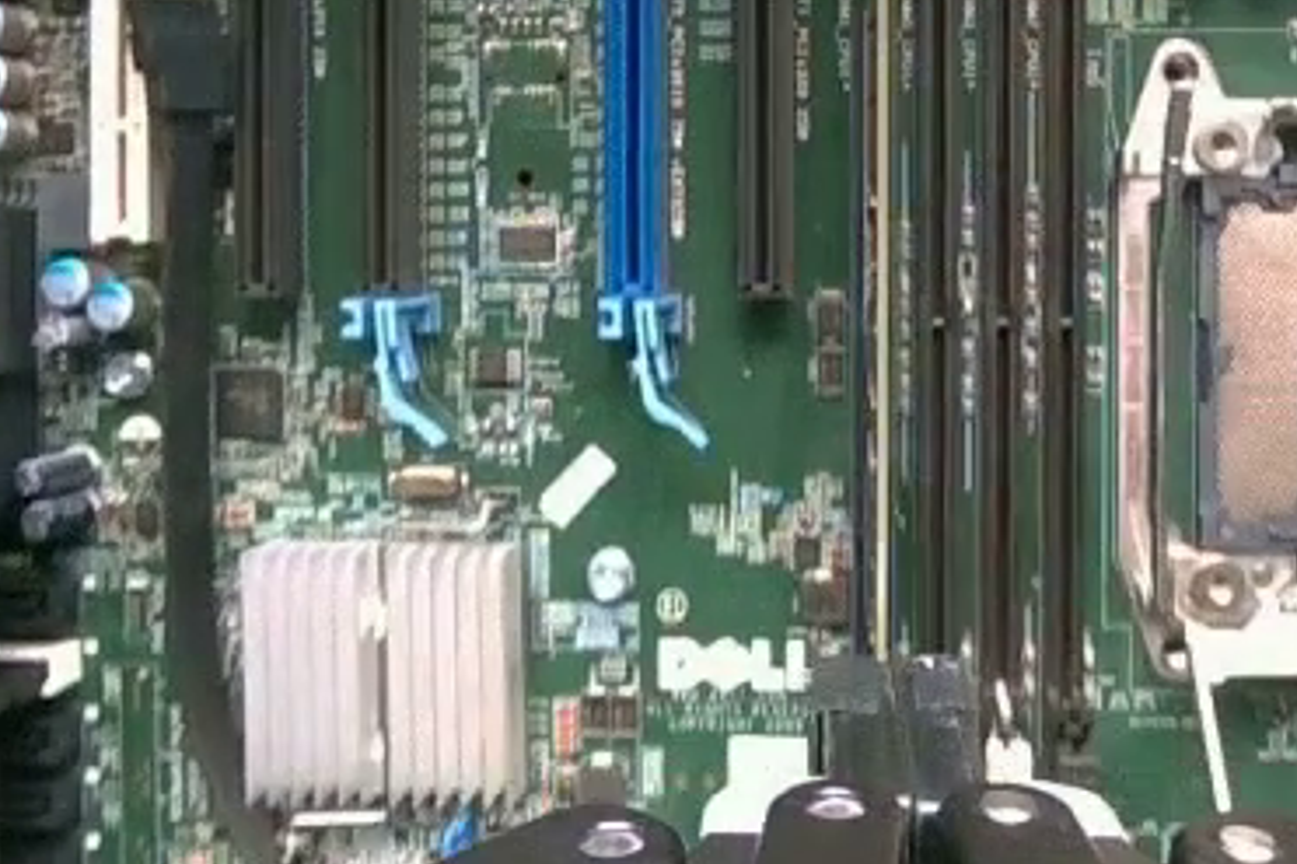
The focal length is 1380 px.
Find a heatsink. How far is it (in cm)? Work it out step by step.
Location: (379, 645)
Edges: (244, 676), (524, 670)
Apparent size = sqrt((524 - 244)^2 + (676 - 670)^2) = 280 px
Actual size: about 4.6 cm
Depth = focal length * actual size / apparent size = 1380 * 4.6 / 280 = 22.7 cm
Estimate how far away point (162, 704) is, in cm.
23.5
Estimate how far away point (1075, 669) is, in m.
0.222
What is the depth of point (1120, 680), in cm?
22.6
